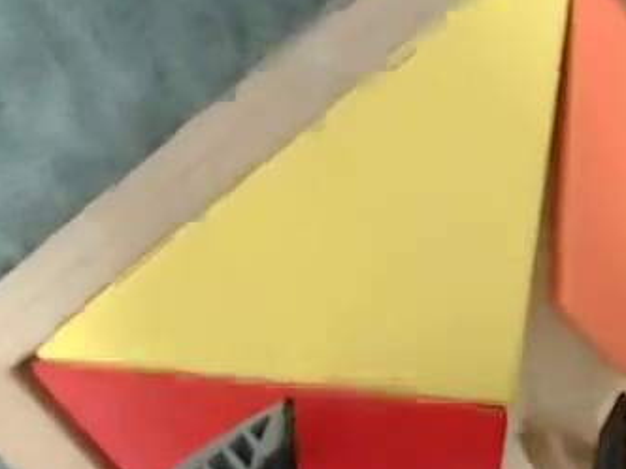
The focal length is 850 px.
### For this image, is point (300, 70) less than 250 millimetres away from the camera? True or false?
True

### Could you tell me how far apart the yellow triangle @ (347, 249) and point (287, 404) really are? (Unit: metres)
0.024 metres

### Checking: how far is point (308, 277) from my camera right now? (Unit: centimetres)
12.2 centimetres

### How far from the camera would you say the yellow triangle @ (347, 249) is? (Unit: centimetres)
12.1 centimetres

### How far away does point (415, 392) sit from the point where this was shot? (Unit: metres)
0.122 metres

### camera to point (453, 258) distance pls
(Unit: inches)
4.7 inches

